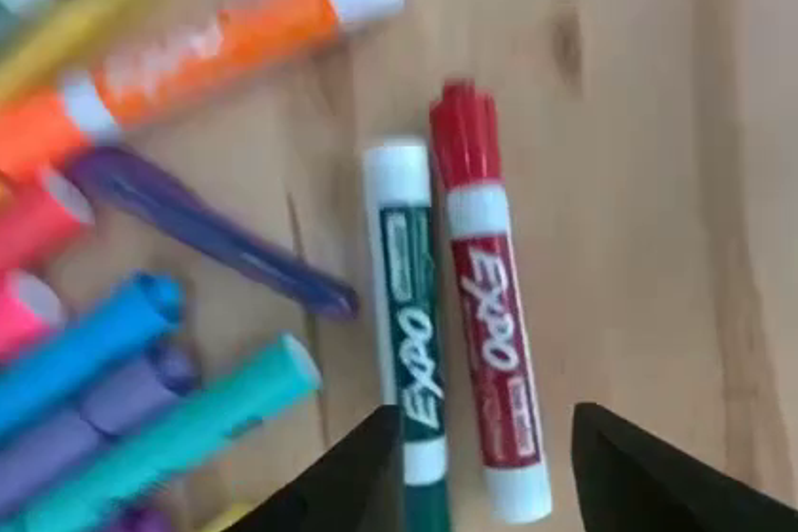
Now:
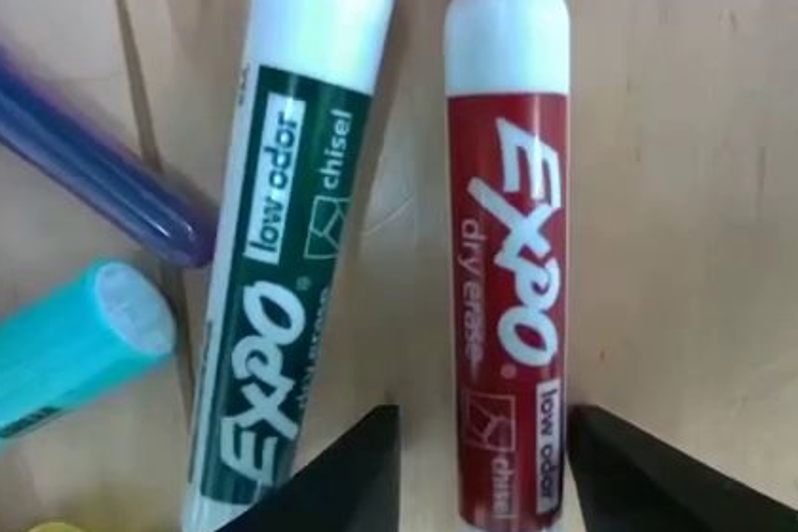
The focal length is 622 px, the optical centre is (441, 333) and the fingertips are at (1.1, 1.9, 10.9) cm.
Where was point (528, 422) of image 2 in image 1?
[505, 402]
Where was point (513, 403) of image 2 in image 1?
[496, 392]
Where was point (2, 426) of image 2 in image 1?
[230, 429]
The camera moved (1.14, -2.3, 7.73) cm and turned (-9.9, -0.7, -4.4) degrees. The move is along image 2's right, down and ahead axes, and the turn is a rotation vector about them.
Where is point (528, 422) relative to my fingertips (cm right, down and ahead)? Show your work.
Same point in image 1: (505, 402)
Lens distortion: small
Without the rotation = (505, 402) rotated by (9.9, 0.7, 4.4) degrees = (511, 299)
Parallax in y = 299 − 422 = -123 px
Pixels from centre = 299 − 333 = -34 px
Depth = (focal length × move down − pixels from centre × move ahead) ÷ parallax = (622 × (-2.3) − (-34) × 7.73) ÷ (-123) = (-1430.6 − (-262.82)) ÷ (-123) = -1167.78 ÷ (-123) = 9.5 cm
Right of the camera = (x − centre x) × depth ÷ focal length = (528 − 441) × 9.5 ÷ 622 = 1.3 cm
Down from the camera = (y − centre y) × depth ÷ focal length = (422 − 333) × 9.5 ÷ 622 = 1.4 cm
Offset = (right, down, depth) − fingertips = (1.3, 1.4, 9.5) − (1.1, 1.9, 10.9) = (0.2, -0.5, -1.4) cm
Would the fingertips close on that exact spot? yes
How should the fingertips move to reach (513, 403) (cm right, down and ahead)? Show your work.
Same point in image 1: (496, 392)
Lens distortion: small
Without the rotation = (496, 392) rotated by (9.9, 0.7, 4.4) degrees = (503, 289)
Parallax in y = 289 − 403 = -114 px
Pixels from centre = 289 − 333 = -44 px
Depth = (focal length × move down − pixels from centre × move ahead) ÷ parallax = (622 × (-2.3) − (-44) × 7.73) ÷ (-114) = (-1430.6 − (-340.12)) ÷ (-114) = -1090.48 ÷ (-114) = 9.6 cm
Right of the camera = (x − centre x) × depth ÷ focal length = (513 − 441) × 9.6 ÷ 622 = 1.1 cm
Down from the camera = (y − centre y) × depth ÷ focal length = (403 − 333) × 9.6 ÷ 622 = 1.1 cm
Offset = (right, down, depth) − fingertips = (1.1, 1.1, 9.6) − (1.1, 1.9, 10.9) = (0.0, -0.8, -1.3) cm
Would the fingertips close on that exact spot? maybe
